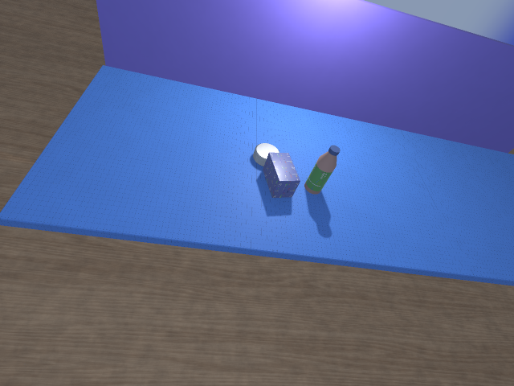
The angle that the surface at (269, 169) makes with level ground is 90°.
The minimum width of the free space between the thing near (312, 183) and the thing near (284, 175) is 2.3 in.
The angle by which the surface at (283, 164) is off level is 0°.
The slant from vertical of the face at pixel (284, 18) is 0°.
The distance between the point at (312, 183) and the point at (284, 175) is 4.5 in.
